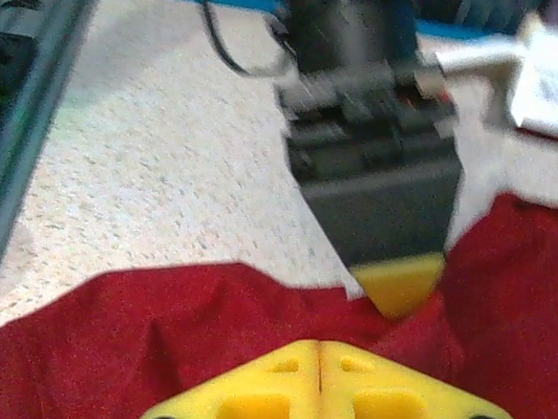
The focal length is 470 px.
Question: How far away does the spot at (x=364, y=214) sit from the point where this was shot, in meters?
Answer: 0.167 meters

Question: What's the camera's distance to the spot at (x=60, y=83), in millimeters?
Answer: 414 millimeters

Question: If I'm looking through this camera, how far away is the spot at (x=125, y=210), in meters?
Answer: 0.329 meters

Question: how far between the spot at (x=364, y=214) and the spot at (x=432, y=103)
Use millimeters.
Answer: 49 millimeters

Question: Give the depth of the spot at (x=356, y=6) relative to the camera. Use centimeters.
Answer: 17.8 centimeters

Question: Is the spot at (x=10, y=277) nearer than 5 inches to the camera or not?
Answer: No

